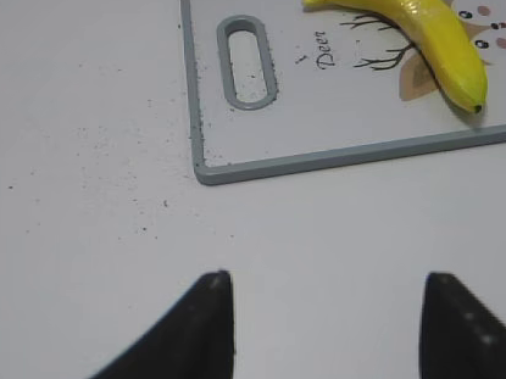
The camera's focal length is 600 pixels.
I need to line up with the printed deer drawing at pixel (417, 82). How far sideways, in centimetres? Number only. Positive means left.

-7.3

What forward distance along the gripper's pointing direction separates the fingertips from the printed deer drawing at pixel (417, 82), in centimetres? Number only.

34.9

